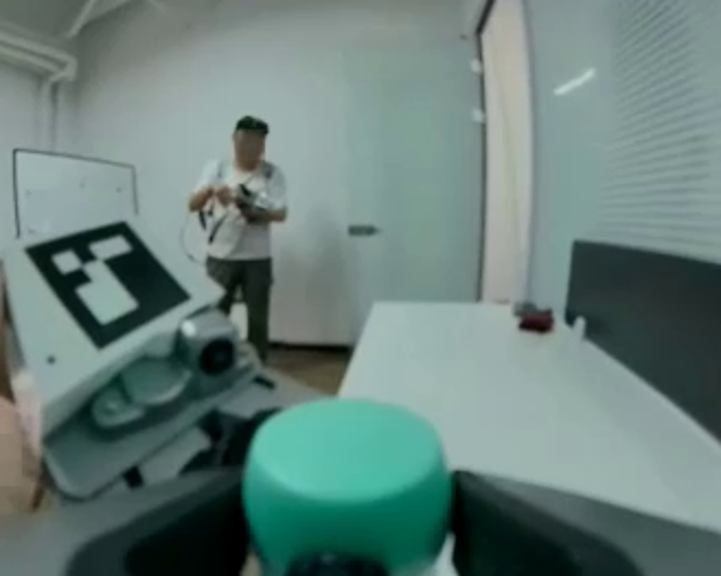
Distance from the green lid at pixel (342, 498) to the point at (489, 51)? ~2.57 meters
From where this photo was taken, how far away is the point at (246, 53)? ~2.32 meters
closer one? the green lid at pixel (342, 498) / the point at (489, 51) The green lid at pixel (342, 498)
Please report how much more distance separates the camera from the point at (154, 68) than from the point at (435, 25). ~0.35 meters
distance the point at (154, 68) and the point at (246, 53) ~0.98 meters
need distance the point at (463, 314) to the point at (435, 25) ~2.29 meters
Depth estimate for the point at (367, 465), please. ~0.08 meters
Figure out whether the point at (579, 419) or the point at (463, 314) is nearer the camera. The point at (579, 419)
